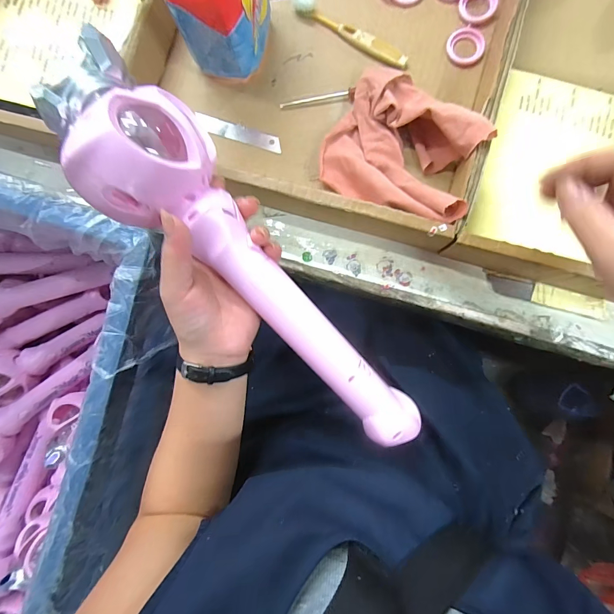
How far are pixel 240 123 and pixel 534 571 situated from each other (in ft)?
1.519

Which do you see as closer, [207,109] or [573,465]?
[207,109]

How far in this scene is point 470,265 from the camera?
0.354 m

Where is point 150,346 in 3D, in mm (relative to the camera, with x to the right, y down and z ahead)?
(-178, 45, 399)

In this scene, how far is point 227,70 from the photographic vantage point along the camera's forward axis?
0.359 m

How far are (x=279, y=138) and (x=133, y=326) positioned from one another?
0.820 ft

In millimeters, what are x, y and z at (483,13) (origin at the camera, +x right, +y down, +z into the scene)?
(182, -303, 364)

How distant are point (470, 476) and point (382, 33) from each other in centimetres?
47.7

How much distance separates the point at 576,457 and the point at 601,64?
0.879 m

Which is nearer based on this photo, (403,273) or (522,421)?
(403,273)

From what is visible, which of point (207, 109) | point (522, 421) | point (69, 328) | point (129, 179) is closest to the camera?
point (129, 179)

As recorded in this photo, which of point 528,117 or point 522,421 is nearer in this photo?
point 528,117

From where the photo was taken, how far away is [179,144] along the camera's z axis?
9.00 inches

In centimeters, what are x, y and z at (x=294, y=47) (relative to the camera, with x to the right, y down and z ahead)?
(-1.3, -27.9, 37.8)

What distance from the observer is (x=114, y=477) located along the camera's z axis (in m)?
0.409

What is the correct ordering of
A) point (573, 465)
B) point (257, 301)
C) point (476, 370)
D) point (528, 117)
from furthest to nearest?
point (573, 465) > point (476, 370) > point (528, 117) > point (257, 301)

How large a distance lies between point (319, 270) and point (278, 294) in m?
0.101

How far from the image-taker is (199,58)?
35.4 centimetres

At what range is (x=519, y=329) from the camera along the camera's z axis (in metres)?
0.349

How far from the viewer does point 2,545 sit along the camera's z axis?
0.597 metres

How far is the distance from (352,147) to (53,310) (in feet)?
1.909

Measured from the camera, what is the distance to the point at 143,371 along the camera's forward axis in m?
0.425

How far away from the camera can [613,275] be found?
8.08 inches
